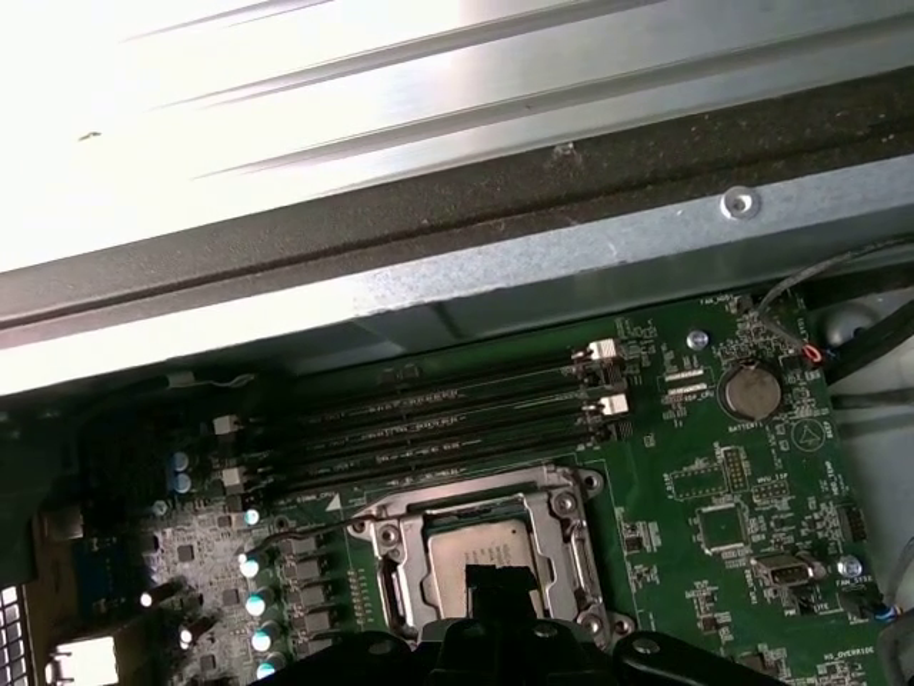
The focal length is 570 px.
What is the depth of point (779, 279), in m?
0.209
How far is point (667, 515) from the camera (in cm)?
21.7
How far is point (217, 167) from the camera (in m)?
0.272
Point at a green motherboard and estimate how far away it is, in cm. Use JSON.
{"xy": [646, 458], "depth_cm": 22.0}
